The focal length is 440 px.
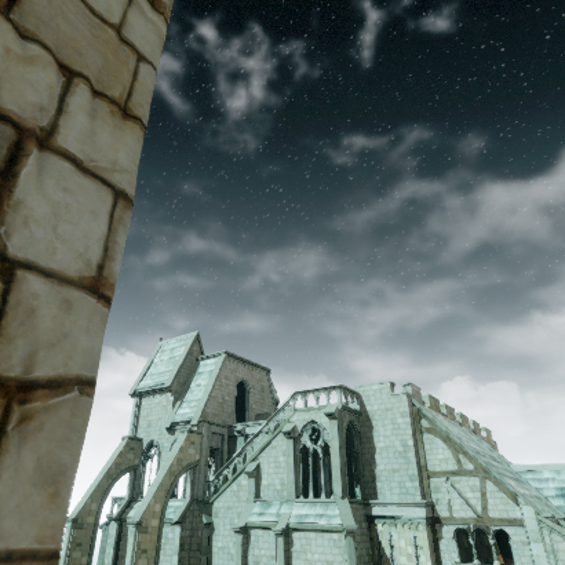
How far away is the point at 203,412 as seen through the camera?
34.0 m

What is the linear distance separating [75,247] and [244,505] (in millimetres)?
32308

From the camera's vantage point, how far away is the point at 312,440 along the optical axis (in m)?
28.7

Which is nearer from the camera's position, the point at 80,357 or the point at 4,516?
the point at 4,516

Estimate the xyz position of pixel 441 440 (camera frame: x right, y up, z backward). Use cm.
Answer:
(938, -938, -2731)

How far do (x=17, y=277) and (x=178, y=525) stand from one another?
112 feet

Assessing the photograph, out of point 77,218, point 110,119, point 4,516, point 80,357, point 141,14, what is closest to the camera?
point 4,516

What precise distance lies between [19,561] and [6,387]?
287mm

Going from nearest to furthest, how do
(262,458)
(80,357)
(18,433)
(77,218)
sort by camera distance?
(18,433) → (80,357) → (77,218) → (262,458)

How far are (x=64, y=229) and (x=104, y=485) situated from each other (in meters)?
37.8

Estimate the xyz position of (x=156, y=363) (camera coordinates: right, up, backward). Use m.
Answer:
(-11.97, -7.52, -40.91)

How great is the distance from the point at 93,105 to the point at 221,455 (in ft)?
119

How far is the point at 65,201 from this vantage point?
0.98 meters

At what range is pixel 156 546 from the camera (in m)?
27.6

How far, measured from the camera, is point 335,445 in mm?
27172

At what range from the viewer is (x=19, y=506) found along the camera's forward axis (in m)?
0.74

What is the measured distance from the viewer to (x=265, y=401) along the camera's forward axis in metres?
41.1

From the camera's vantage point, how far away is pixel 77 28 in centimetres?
115

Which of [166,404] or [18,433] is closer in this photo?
[18,433]

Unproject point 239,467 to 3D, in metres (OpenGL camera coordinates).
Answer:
(-3.43, -14.02, -33.74)

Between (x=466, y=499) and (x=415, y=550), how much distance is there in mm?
3952

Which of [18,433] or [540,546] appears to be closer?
[18,433]

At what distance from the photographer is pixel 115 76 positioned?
48.0 inches
